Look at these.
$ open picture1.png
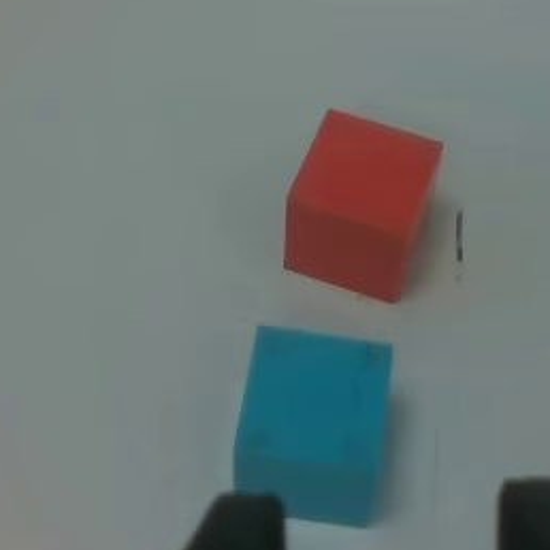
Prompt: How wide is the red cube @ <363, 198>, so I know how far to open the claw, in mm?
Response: 42 millimeters.

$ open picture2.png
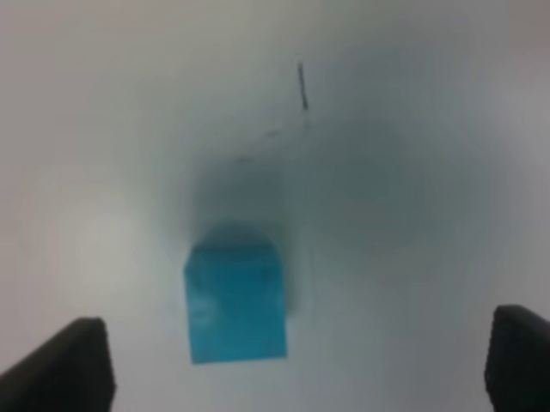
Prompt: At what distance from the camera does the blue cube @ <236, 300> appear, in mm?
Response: 213 millimeters.

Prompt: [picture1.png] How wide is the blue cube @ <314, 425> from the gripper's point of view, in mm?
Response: 42 millimeters.

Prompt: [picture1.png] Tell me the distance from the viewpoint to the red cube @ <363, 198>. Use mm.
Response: 401 millimeters.

